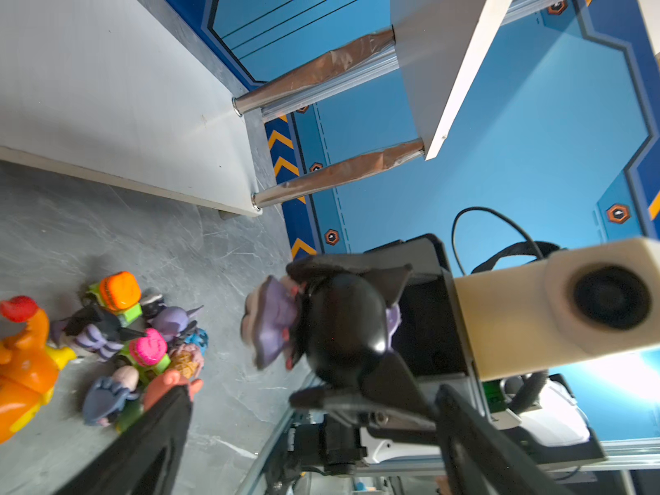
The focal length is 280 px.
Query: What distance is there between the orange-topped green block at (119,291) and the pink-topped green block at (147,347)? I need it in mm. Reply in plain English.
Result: From the orange-topped green block at (119,291) to the pink-topped green block at (147,347) it is 55mm.
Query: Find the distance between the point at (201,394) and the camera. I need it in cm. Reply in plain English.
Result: The distance between the lens and the point at (201,394) is 34.1cm.
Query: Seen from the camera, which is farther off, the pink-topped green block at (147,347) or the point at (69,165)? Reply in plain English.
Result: Of the pair the pink-topped green block at (147,347) and the point at (69,165), the one farther out is the pink-topped green block at (147,347).
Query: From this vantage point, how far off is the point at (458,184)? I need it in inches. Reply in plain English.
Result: In this image, the depth of the point at (458,184) is roughly 30.2in.
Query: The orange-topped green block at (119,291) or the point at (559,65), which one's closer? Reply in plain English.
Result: Of the orange-topped green block at (119,291) and the point at (559,65), the one nearer the lens is the orange-topped green block at (119,291).
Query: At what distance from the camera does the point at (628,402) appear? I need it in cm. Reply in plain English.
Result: The point at (628,402) sits 70.6cm from the camera.
